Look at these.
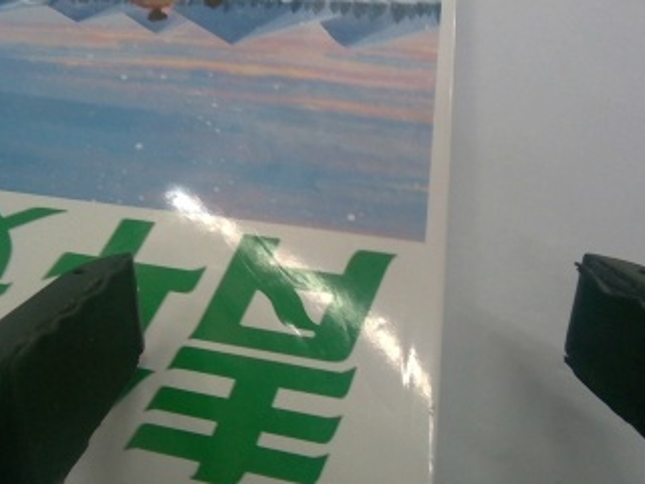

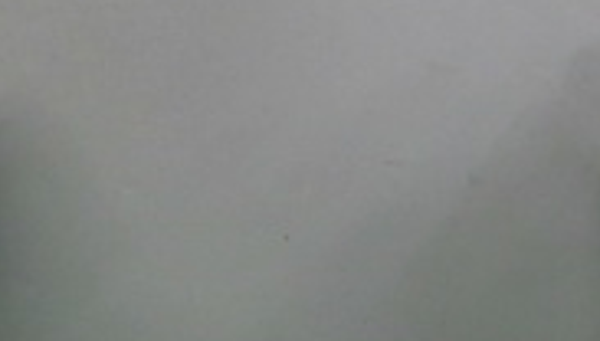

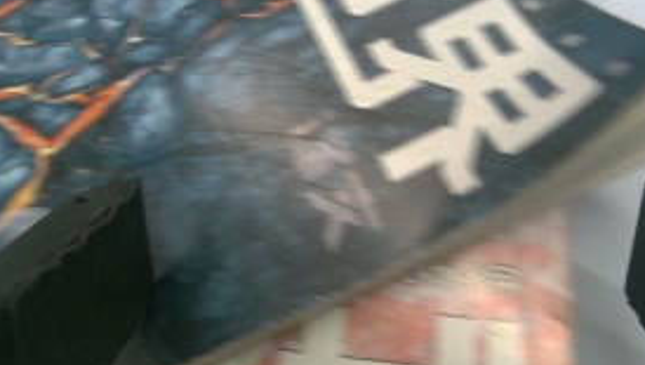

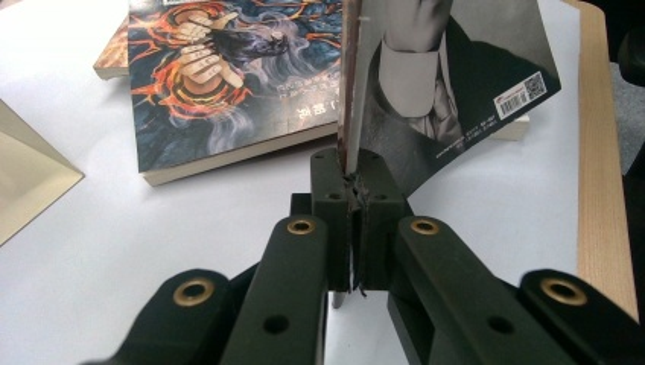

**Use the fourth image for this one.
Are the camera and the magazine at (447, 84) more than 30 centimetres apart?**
nope

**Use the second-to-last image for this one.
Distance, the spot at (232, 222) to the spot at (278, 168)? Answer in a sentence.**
They're about 1.6 centimetres apart.

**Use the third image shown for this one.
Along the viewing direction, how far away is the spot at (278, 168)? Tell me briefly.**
11.4 centimetres, roughly.

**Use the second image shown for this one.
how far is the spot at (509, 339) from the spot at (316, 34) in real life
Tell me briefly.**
Around 4.8 centimetres.

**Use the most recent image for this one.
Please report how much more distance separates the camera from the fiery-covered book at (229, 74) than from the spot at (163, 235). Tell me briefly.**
3.9 centimetres, approximately.

